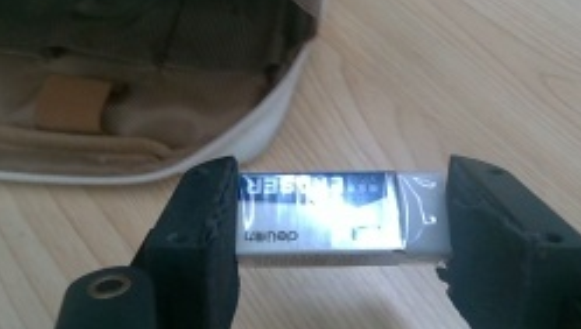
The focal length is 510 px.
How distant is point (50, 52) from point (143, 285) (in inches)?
6.56

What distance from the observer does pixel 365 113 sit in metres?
0.183

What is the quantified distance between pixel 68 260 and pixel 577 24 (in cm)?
20.6

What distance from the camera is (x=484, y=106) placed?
0.181 meters

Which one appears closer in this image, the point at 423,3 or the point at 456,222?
the point at 456,222

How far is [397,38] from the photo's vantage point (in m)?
0.200

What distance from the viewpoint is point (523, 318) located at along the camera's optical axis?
7.0 cm

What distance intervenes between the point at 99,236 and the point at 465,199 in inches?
4.91

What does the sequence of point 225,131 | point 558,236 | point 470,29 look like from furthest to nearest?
point 470,29, point 225,131, point 558,236

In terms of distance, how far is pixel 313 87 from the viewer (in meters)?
0.190

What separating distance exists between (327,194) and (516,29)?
0.148 m

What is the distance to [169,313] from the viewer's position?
0.227ft

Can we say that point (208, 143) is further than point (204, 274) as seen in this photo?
Yes

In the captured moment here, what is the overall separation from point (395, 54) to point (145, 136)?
9.8 cm

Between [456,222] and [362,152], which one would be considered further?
[362,152]

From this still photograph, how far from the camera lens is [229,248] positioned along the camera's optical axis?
3.28 inches

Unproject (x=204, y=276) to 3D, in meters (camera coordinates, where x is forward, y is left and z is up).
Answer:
(0.069, 0.012, -0.015)

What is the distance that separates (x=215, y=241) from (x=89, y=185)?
0.119 meters

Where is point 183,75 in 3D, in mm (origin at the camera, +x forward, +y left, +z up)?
(189, 40, 33)

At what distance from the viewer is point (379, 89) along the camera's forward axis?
188 millimetres

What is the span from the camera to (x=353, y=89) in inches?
7.44

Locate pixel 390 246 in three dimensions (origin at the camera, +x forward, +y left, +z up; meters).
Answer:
(0.087, -0.017, -0.014)

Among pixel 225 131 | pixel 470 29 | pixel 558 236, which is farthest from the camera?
pixel 470 29
